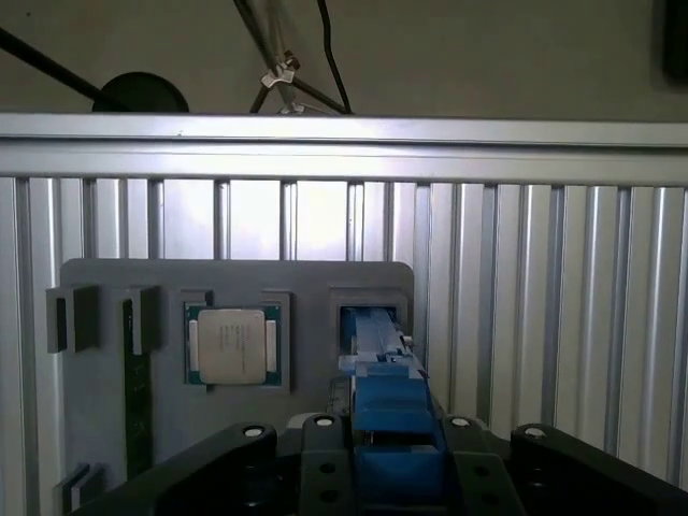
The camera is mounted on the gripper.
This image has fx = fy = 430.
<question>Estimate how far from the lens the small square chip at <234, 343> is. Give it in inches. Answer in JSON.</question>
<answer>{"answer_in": 9.2}</answer>
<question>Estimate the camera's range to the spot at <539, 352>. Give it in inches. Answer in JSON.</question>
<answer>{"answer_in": 10.2}</answer>
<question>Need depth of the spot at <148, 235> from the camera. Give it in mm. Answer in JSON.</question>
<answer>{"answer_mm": 251}</answer>
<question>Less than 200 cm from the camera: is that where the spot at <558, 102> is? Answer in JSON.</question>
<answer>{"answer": true}</answer>
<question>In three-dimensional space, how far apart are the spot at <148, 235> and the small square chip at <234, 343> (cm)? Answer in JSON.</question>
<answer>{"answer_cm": 8.4}</answer>
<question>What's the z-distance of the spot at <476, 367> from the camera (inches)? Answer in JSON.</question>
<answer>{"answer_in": 10.2}</answer>
